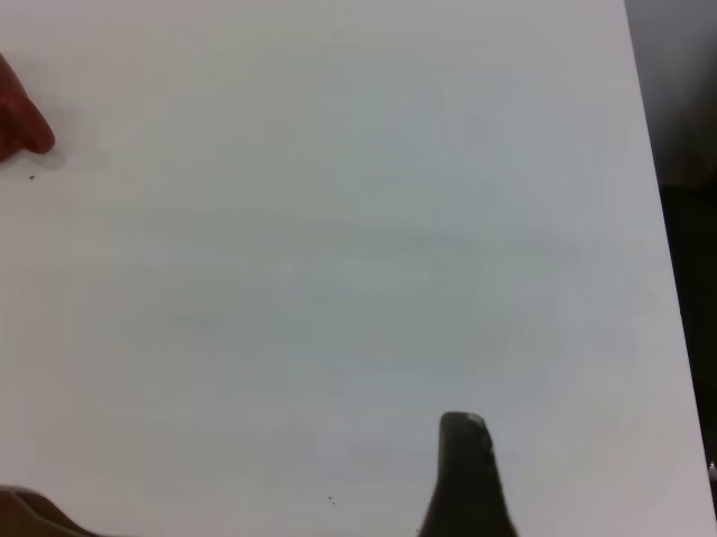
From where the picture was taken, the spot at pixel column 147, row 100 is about 60.1 cm away.
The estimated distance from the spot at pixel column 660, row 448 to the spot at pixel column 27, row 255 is 47.9 cm.
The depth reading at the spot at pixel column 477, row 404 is 47.8 cm.
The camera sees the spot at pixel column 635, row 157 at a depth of 58.3 cm.
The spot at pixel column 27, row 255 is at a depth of 52.6 cm.
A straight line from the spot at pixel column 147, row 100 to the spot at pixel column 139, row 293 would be 19.1 cm long.
